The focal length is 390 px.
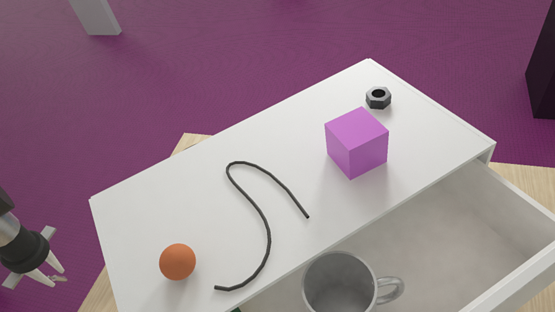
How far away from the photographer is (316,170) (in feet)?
1.67

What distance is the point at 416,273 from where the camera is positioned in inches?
20.62

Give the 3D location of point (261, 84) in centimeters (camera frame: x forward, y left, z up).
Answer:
(215.6, 9.1, 39.8)

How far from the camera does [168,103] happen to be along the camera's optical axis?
2.18m

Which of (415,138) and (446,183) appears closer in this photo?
(415,138)

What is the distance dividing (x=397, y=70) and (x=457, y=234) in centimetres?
163.8

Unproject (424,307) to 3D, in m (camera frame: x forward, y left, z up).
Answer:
(0.493, -0.187, -0.194)

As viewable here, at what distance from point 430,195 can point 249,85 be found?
5.500 feet

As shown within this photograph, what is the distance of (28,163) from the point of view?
2.02m

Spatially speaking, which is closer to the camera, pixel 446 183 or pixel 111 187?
pixel 111 187

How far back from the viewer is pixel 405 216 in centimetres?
58.4

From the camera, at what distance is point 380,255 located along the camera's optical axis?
0.55 metres

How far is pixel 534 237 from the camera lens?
482 mm

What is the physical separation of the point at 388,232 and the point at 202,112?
1638 millimetres

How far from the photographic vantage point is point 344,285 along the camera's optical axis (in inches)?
20.65

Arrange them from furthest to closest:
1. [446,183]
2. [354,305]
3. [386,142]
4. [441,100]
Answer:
[441,100], [446,183], [354,305], [386,142]

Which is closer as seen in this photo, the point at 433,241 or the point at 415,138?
the point at 415,138

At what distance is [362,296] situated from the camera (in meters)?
0.51

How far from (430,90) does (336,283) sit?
63.54 inches

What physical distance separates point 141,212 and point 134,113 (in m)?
1.79

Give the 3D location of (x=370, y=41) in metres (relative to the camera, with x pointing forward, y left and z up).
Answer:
(2.261, -0.545, 0.668)

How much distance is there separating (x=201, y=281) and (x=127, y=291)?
0.09 metres

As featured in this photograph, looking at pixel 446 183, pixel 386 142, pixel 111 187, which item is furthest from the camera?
pixel 446 183
